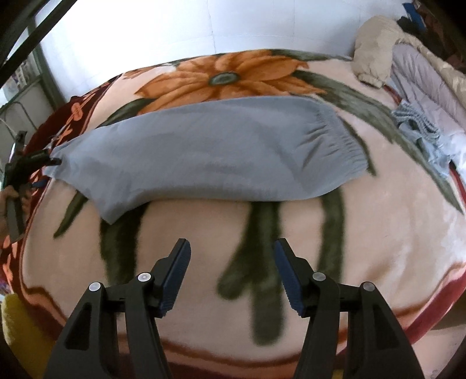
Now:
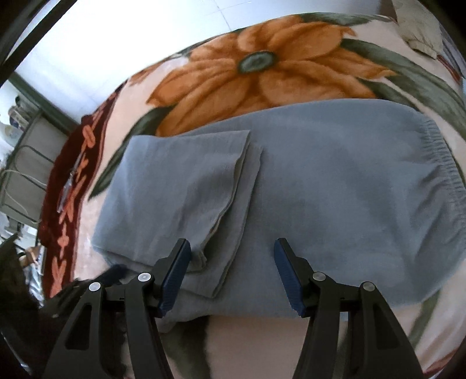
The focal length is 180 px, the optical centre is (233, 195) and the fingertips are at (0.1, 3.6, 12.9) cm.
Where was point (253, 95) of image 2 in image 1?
[213, 98]
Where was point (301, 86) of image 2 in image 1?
[247, 95]
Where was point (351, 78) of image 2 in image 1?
[286, 92]
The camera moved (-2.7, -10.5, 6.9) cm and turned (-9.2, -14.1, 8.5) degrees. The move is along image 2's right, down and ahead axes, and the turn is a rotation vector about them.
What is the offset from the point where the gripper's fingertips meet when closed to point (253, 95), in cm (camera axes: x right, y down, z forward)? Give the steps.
Match in image 1: (213, 98)
Lens distortion: too large to triangulate
Depth ~ 23.3 cm
Right of the camera ~ 2.9 cm
Down from the camera ~ -14.6 cm
Offset = (right, down, depth) - fingertips = (2.9, -14.6, 23.3) - (0.1, 3.6, 12.9) = (2.8, -18.2, 10.4) cm
Would the fingertips close on that exact spot? no
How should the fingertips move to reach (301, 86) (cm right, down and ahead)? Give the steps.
Match in image 1: (247, 95)
Lens distortion: significant, but it mostly cancels in the depth
Without the rotation = (247, 95) rotated by (9.2, 14.1, -8.5) degrees = (278, 43)
Parallax in y = 43 - 86 = -43 px
Pixels from centre = 43 - 195 = -152 px
Depth = (focal length * move down - pixels from centre * move ahead) / parallax = (180 * (-10.5) - (-152) * 6.9) / (-43) = (-1890 - (-1048.8)) / (-43) = -841.2 / (-43) = 19.6 cm
Right of the camera ~ 9.0 cm
Down from the camera ~ -14.7 cm
Offset = (right, down, depth) - fingertips = (9.0, -14.7, 19.6) - (0.1, 3.6, 12.9) = (8.9, -18.3, 6.7) cm
Would the fingertips close on that exact spot? no
